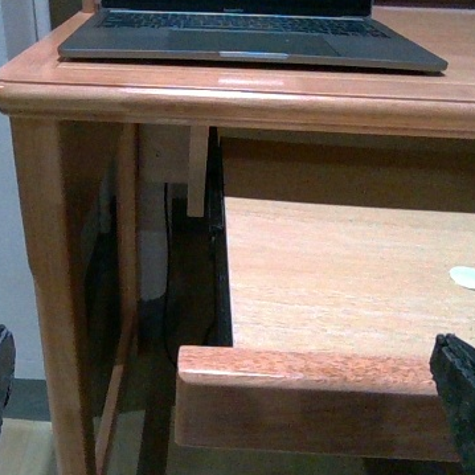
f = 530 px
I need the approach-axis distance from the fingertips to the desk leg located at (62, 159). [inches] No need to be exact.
Along the tool axis, the desk leg located at (62, 159) sits beyond the tool tip by 11 inches.

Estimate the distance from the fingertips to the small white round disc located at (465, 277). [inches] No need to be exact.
The separation between the fingertips and the small white round disc located at (465, 277) measures 10 inches.

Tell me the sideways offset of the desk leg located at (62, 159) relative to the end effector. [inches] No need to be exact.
Centering the tool tip on the desk leg located at (62, 159) calls for a sideways translation of 4 inches left.

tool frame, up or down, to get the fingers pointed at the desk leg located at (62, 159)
In the gripper's own frame, pointing straight at the desk leg located at (62, 159) requires the gripper to move down.

